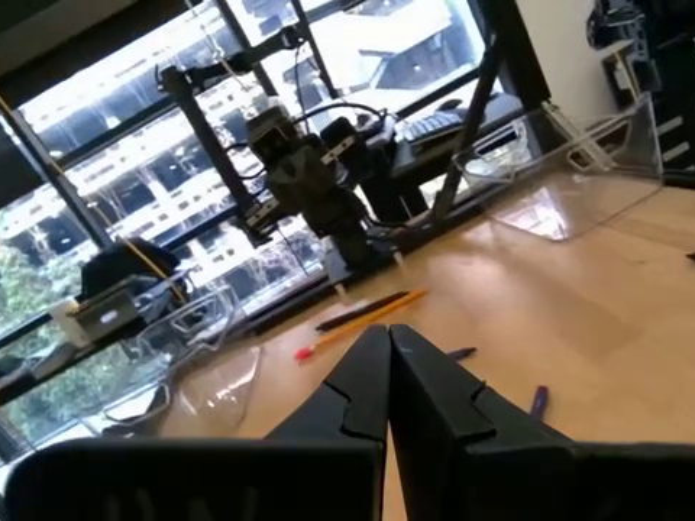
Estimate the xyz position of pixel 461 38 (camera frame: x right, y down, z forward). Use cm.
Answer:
(79.4, -155.4, 327.7)

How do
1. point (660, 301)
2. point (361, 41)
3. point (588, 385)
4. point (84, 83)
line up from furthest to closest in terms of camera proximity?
point (361, 41) → point (84, 83) → point (660, 301) → point (588, 385)

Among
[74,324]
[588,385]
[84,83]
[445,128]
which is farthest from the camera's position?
[84,83]

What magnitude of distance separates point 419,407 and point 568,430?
28.1 centimetres

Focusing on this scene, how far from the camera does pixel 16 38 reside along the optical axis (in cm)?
274.5

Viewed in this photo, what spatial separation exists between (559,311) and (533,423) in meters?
0.409

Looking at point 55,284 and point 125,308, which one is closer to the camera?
point 125,308

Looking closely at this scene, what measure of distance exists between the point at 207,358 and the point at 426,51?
3.090 m

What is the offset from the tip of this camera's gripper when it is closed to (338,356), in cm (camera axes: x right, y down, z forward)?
(-2.2, 9.8, 46.4)

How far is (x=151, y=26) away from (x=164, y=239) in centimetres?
135.1

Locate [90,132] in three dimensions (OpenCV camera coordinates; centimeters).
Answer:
(-167.2, -83.3, 303.4)

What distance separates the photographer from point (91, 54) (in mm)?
2889

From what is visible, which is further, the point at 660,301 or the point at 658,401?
the point at 660,301

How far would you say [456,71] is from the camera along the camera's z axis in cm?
333.0

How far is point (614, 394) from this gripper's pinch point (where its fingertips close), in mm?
280

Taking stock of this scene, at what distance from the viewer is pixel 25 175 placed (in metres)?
2.990

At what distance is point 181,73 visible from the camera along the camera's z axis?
1119 mm

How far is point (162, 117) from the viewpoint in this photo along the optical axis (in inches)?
122.21

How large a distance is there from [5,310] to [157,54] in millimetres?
1986

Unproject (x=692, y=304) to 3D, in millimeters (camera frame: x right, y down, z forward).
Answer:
(265, 34, 357)

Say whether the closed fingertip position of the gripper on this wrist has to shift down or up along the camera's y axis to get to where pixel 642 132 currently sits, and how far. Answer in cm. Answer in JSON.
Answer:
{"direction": "up", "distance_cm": 16.5}

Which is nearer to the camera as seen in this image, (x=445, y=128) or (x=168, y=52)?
(x=445, y=128)

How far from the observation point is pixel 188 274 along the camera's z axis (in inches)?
105.71

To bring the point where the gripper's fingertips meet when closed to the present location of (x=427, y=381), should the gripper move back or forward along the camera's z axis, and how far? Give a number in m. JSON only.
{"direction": "back", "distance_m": 0.034}

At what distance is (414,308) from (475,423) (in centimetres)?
53.0

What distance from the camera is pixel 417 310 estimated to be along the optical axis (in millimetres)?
581

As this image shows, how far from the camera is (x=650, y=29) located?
73.0cm
